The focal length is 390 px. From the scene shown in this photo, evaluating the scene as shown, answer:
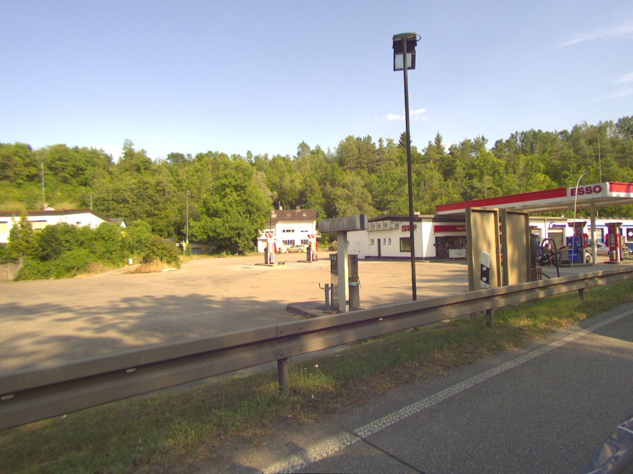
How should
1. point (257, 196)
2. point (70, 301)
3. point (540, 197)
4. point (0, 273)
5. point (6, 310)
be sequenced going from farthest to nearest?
1. point (257, 196)
2. point (0, 273)
3. point (540, 197)
4. point (70, 301)
5. point (6, 310)

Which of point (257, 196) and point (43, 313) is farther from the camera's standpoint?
point (257, 196)

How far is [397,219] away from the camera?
41.2m

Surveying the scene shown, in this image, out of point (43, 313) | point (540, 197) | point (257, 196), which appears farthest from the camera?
point (257, 196)

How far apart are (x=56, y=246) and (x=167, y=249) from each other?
471 inches

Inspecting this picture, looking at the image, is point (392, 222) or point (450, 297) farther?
point (392, 222)

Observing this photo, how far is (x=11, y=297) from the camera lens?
16.4m

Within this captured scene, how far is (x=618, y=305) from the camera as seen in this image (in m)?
8.21

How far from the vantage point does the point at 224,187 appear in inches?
2719

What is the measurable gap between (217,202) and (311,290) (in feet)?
179

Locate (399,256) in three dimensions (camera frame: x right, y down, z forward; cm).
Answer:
(869, 201, 4098)

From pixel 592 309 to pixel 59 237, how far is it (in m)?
44.7

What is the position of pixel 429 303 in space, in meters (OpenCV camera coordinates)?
(3.45, 1.95, 12.01)

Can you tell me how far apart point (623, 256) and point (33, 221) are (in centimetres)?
6259

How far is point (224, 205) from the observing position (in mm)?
67704

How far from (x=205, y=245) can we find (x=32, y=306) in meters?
62.8

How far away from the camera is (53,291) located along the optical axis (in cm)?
1823

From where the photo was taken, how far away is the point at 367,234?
152 ft

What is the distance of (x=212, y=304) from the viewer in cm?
1295

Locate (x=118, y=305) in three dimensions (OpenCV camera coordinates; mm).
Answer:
(-6766, 2230, 13395)

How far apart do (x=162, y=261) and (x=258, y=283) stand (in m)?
21.6

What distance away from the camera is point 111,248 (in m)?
43.1

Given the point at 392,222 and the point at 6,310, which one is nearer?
the point at 6,310
